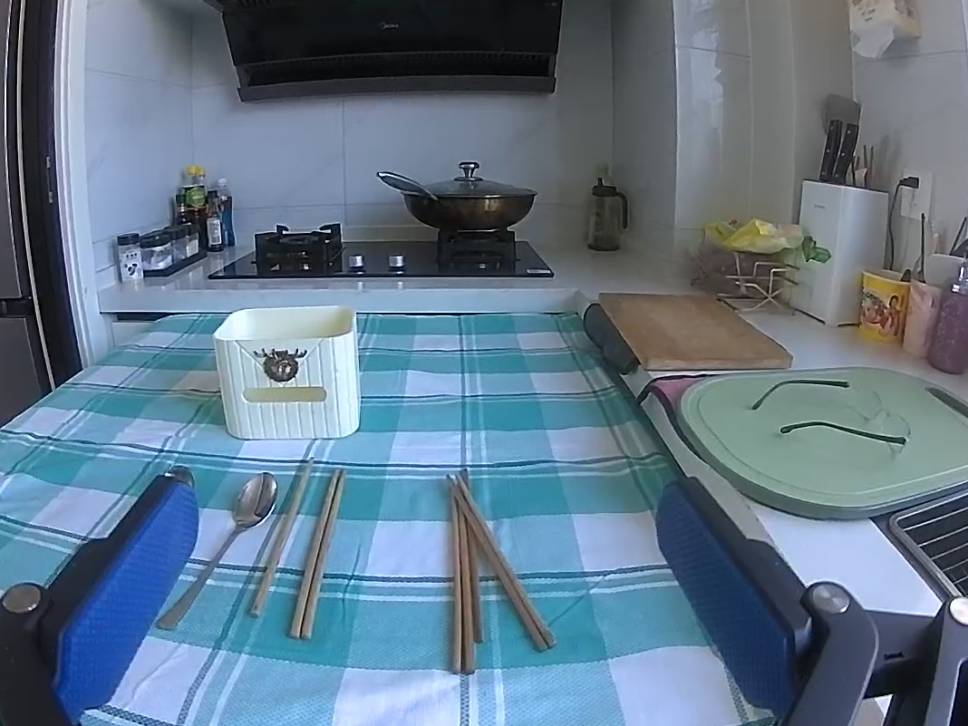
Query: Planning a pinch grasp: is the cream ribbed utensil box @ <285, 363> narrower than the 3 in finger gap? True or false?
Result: False
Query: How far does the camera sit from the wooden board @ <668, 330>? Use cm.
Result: 72.5 cm
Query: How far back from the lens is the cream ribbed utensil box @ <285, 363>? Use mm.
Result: 592 mm
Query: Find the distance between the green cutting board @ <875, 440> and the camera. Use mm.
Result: 389 mm
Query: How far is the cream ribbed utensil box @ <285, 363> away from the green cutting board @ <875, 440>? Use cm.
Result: 61.3 cm
